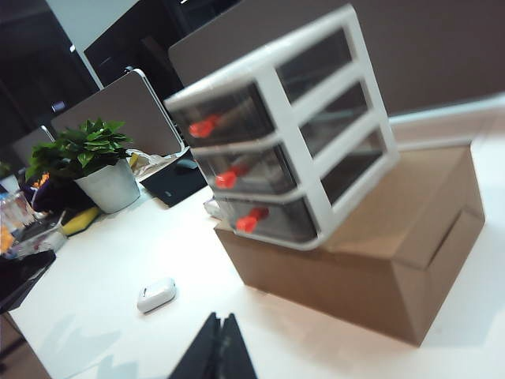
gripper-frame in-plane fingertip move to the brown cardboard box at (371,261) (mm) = right 95 and down 115
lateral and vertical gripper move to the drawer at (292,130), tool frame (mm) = right 33 and down 29
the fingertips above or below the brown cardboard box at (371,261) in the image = below
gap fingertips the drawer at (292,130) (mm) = 212
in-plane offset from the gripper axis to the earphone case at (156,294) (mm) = left 139 and down 313
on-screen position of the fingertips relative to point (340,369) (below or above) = above
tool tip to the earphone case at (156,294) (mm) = 449
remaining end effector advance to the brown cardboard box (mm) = 151
